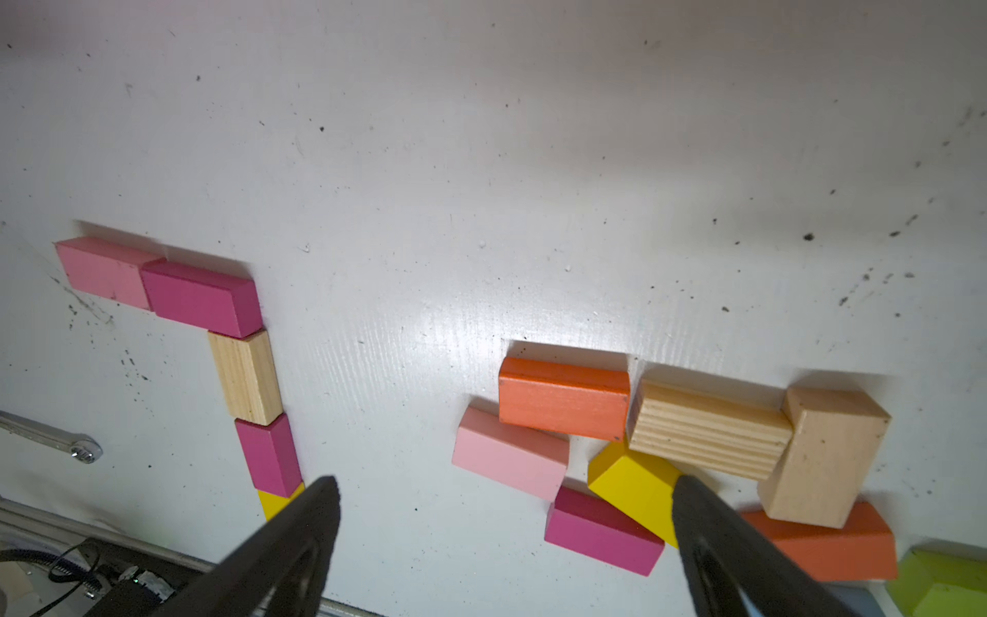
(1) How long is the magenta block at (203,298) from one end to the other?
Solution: around 64mm
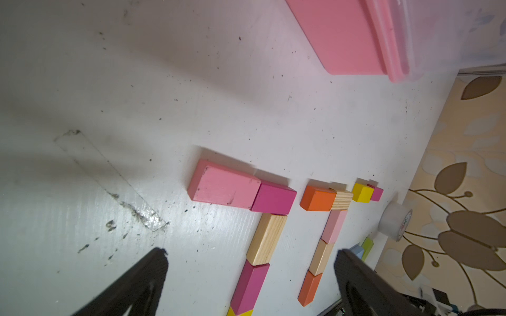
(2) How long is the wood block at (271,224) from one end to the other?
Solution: around 60mm
